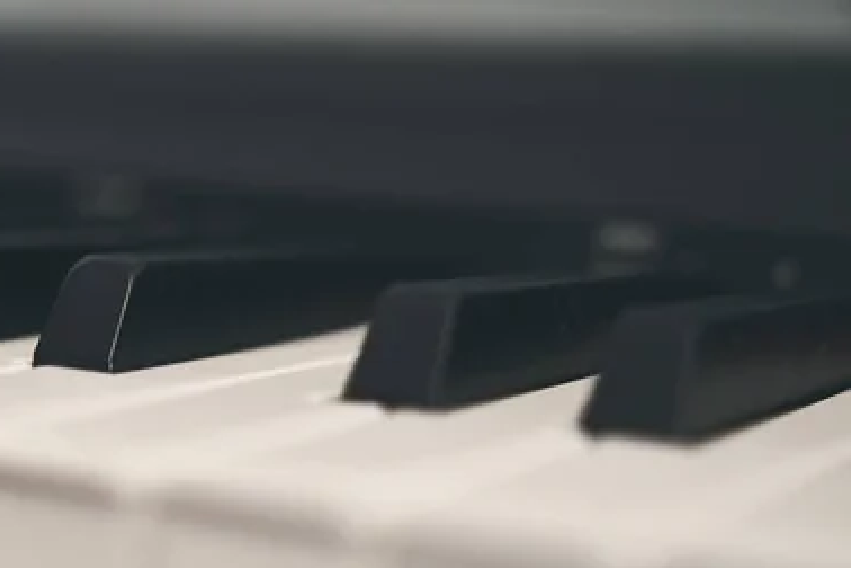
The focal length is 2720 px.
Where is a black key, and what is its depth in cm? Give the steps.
Pixel: (210, 300)
Opposite edges: (43, 332), (449, 269)
Size in pixels = √((449 - 43)² + (332 - 269)²) = 411 px
Physical size ≈ 4.6 cm
Distance = focal length × physical size / size in pixels = 2720 × 4.6 / 411 = 30.4 cm
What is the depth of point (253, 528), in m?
0.243
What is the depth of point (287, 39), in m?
0.387
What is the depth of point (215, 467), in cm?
24.7
